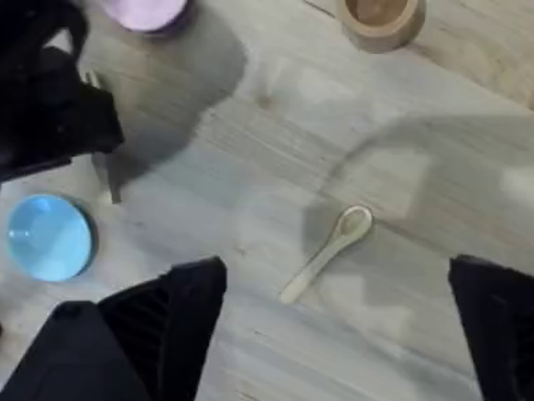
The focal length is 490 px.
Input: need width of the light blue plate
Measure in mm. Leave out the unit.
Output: 78
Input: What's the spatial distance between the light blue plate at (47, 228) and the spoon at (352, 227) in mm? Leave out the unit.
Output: 273
